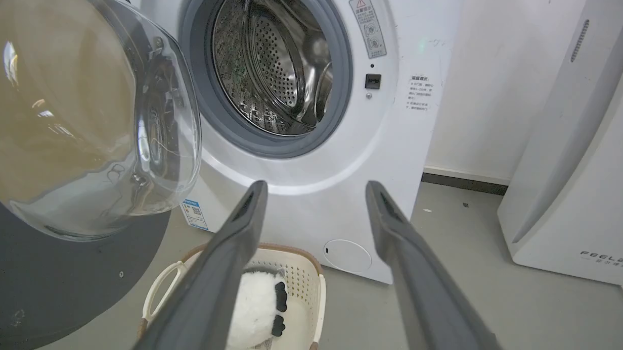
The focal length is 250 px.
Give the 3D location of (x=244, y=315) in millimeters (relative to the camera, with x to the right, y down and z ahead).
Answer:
(-118, 249, 436)

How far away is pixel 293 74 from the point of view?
789mm

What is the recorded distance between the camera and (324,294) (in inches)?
16.08

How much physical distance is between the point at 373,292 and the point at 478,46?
0.716m

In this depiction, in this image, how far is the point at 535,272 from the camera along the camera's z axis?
0.604 metres

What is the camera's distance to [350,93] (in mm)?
393

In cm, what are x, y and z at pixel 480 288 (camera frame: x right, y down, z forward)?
(40.3, 27.2, 57.9)

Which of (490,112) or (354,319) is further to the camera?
(490,112)

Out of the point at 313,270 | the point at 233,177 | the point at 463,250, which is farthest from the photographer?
the point at 463,250

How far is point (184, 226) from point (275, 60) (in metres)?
0.605

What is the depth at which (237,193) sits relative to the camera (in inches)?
22.79

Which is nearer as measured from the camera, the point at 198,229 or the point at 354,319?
the point at 354,319

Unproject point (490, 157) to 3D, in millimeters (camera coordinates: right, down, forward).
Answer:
(592, -57, 805)

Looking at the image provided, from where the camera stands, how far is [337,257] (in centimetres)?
57.9

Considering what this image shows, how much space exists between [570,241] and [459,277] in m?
0.247

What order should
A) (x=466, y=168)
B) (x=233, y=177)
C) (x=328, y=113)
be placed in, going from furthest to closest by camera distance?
(x=466, y=168), (x=233, y=177), (x=328, y=113)

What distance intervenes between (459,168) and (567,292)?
0.441 meters

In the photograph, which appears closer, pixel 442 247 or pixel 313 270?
pixel 313 270

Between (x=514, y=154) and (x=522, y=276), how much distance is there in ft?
1.265

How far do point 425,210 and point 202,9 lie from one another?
79.8cm

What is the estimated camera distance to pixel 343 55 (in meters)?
0.364

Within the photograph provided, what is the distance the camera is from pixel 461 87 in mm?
735

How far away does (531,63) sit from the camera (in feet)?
2.114
